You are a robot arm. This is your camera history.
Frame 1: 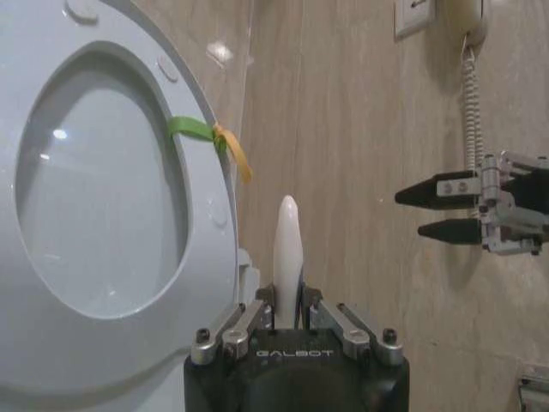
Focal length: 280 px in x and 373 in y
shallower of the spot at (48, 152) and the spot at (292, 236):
the spot at (292, 236)
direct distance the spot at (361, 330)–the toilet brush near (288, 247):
0.079 m
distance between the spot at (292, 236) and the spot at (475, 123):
0.545 m
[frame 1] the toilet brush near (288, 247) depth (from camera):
0.203 m
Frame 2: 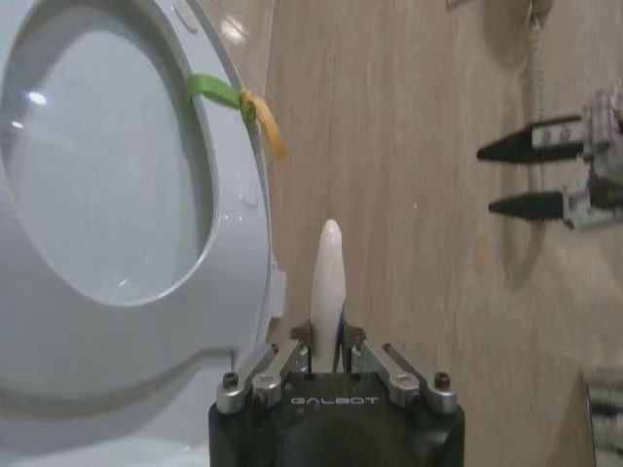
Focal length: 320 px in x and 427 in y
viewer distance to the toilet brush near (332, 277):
0.196 m
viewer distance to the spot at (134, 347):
0.328 m
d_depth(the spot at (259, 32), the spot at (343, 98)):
0.184 m
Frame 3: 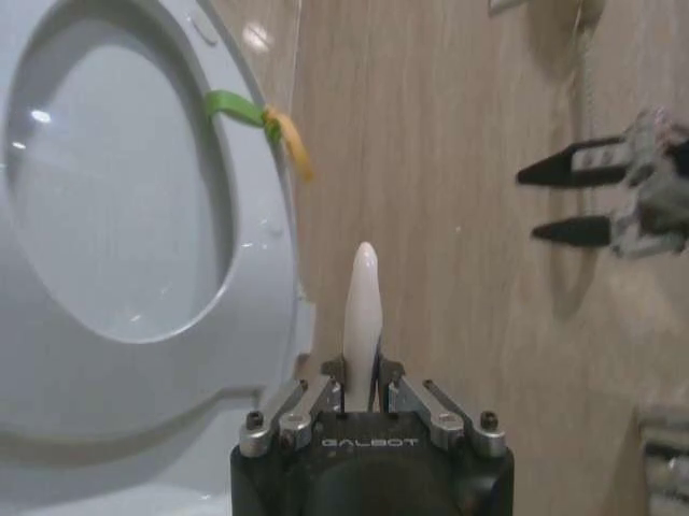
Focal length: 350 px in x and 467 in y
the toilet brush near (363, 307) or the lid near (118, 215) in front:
the toilet brush
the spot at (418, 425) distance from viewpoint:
0.132 m
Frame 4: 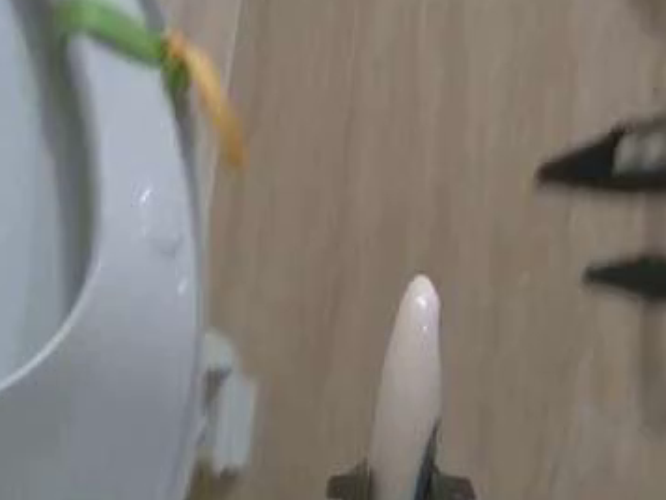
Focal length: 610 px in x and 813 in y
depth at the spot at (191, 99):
0.536 m
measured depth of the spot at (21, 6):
0.497 m
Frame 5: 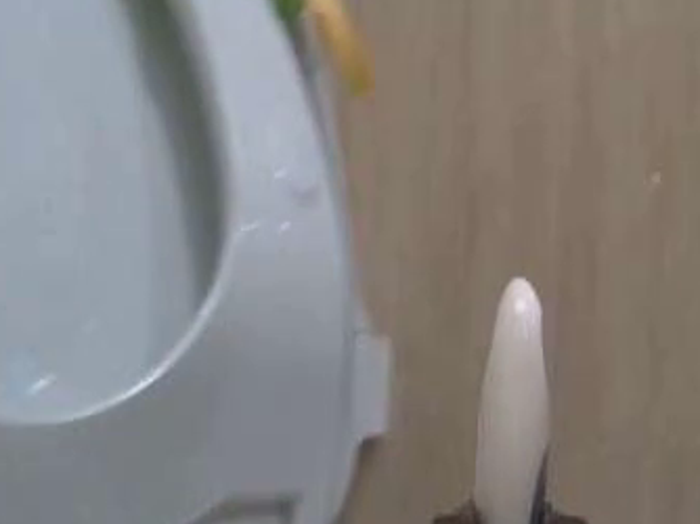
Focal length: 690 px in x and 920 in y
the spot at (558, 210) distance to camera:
0.727 m
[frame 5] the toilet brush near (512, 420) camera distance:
0.188 m
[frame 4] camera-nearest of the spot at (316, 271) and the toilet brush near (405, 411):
the toilet brush near (405, 411)
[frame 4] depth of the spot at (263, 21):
1.058 m
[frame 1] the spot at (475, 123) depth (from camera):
0.558 m
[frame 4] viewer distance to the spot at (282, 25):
1.028 m
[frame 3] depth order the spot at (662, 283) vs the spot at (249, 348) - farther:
the spot at (662, 283)
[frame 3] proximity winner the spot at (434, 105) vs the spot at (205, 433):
the spot at (205, 433)
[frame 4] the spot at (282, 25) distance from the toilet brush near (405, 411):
0.902 m
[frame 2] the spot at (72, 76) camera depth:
0.366 m
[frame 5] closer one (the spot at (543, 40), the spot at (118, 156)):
the spot at (118, 156)
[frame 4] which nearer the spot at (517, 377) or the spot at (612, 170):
the spot at (612, 170)
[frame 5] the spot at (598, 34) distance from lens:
0.720 m
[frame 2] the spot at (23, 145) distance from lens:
0.317 m
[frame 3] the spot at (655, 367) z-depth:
0.488 m
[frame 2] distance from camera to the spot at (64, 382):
0.284 m
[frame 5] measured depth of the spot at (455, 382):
0.796 m
